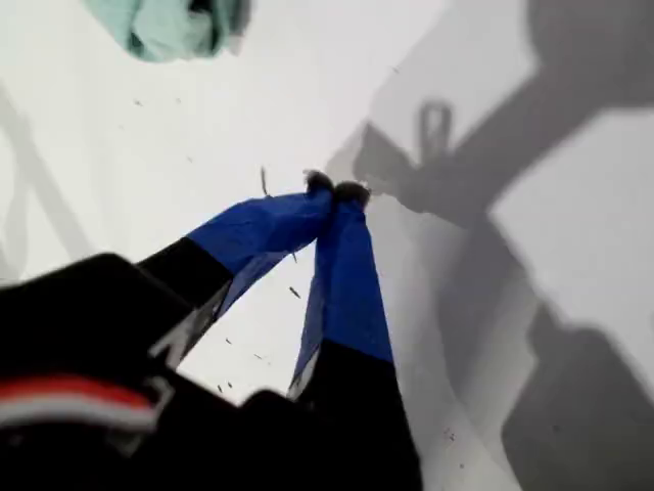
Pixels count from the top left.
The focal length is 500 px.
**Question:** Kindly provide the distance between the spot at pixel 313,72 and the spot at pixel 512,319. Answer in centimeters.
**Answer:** Straight line: 10.3 cm.

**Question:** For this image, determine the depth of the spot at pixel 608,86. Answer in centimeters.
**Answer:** Around 11.6 cm.

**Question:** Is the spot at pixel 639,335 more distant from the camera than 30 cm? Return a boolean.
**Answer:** False

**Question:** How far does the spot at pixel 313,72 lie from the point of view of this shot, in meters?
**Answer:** Depth: 0.171 m.

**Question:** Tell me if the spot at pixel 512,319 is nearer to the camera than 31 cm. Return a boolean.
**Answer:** True

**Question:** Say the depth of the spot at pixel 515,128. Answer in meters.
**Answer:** It's 0.132 m away.

